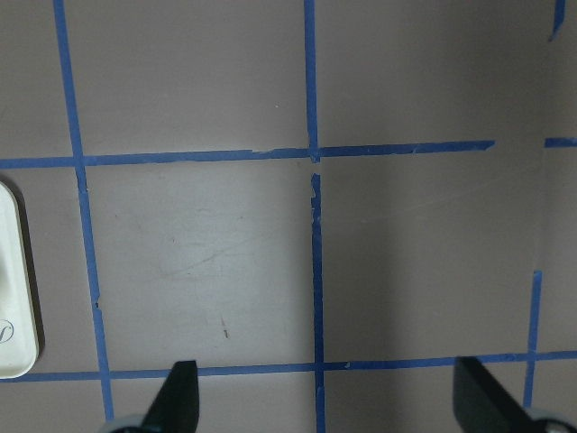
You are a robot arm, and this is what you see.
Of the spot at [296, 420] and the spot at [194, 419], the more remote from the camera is the spot at [296, 420].
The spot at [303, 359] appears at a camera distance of 46.9 centimeters.
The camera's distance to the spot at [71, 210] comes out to 43.4 centimeters.
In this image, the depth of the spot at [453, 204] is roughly 44.0 centimeters.
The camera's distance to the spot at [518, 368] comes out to 47.7 centimeters.
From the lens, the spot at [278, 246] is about 44.5 centimeters away.
